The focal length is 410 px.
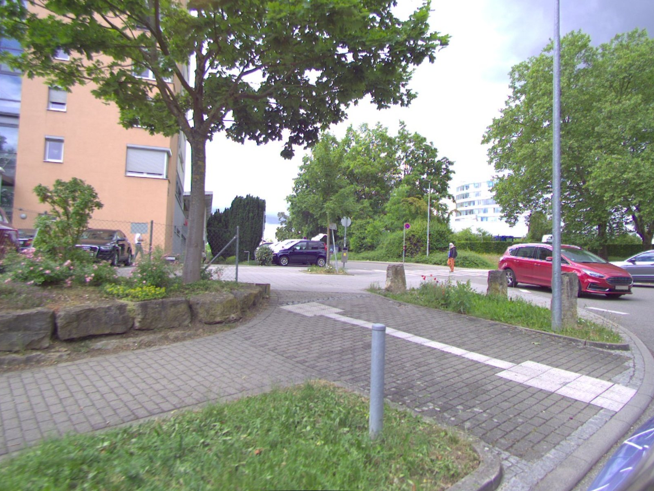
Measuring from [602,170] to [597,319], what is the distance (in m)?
23.4

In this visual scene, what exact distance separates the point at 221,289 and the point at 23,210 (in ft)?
10.9

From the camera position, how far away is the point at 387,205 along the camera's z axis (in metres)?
43.7

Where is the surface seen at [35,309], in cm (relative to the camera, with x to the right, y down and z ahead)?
(-347, 73, 471)

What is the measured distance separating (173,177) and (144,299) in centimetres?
2378

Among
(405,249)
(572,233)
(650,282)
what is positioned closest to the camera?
(650,282)

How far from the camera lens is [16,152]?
20.7 m

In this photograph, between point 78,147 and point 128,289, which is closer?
point 128,289

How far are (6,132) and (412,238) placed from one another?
93.7ft

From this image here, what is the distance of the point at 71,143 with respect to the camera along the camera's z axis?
847 inches

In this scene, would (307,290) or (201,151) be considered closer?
(201,151)

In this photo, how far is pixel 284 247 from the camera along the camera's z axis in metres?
23.8

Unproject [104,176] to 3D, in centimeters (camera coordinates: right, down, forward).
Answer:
(-1232, -368, 2194)

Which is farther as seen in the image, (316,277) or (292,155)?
(316,277)

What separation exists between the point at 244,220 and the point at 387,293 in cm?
1650

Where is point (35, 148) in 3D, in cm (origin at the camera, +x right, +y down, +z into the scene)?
(-1554, -497, 2102)

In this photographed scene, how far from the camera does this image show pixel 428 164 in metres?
45.9

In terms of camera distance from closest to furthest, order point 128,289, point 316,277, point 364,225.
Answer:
point 128,289
point 316,277
point 364,225

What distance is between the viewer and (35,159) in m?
21.0

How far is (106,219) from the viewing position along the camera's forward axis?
2191 centimetres

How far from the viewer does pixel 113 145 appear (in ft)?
72.6

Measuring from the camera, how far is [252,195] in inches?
978

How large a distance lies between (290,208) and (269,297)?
5545 centimetres
